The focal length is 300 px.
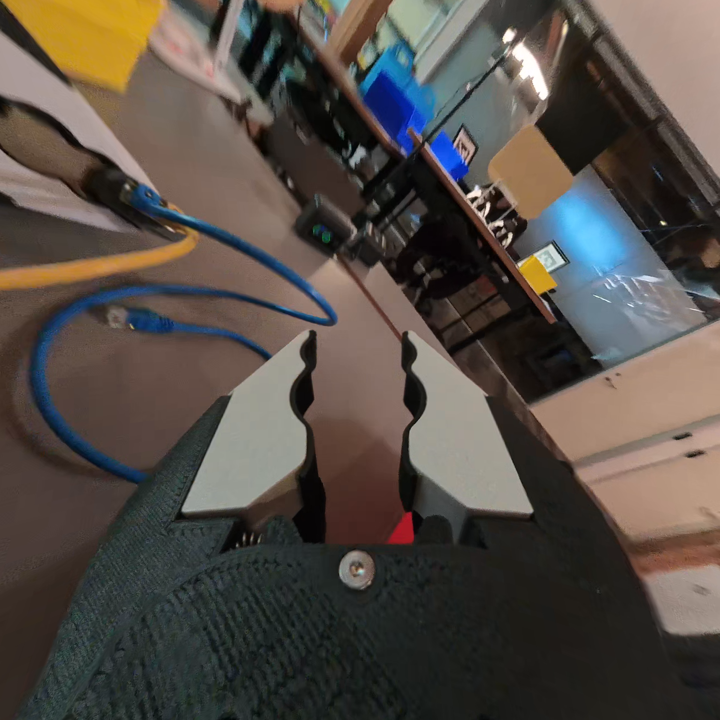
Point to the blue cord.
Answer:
(253,249)

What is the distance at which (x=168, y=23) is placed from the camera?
50.8cm

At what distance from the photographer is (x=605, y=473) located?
146.78 inches

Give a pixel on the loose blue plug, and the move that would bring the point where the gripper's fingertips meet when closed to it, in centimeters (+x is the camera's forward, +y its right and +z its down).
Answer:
(136, 319), offset (6.3, -15.9, -1.5)

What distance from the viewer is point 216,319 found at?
27.9cm

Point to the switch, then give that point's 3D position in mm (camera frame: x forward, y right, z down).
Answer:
(113, 191), at (178, -146, -100)

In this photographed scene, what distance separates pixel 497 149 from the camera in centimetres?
318.4

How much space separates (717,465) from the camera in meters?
3.259

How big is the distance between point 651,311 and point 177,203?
4.301 meters

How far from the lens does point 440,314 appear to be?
10.855 feet

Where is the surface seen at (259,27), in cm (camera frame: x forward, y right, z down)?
(161.8, -53.9, -178.2)

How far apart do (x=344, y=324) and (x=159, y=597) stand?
1.293 feet

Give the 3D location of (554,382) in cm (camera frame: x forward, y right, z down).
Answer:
(379.0, 243.5, 28.5)

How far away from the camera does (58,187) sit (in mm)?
174

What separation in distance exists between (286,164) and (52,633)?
2.348 feet

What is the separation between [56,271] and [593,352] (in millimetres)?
4377

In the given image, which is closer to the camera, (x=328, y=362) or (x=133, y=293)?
(x=133, y=293)

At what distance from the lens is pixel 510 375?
3.961 meters

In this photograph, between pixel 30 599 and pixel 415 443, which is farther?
pixel 30 599

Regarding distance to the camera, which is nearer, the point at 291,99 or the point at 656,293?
the point at 291,99
